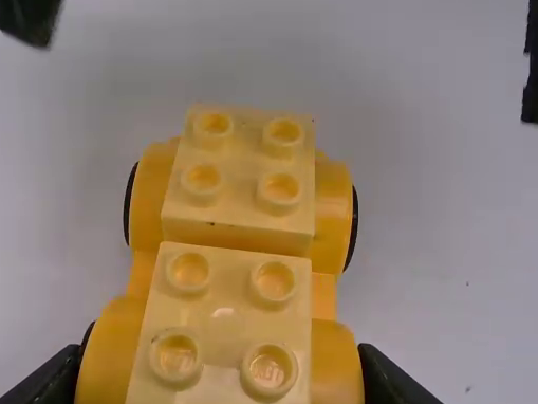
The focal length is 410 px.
### What is the fingertip distance to the light yellow block near (219,392)? Report lengths in cm. Just the number.
2.5

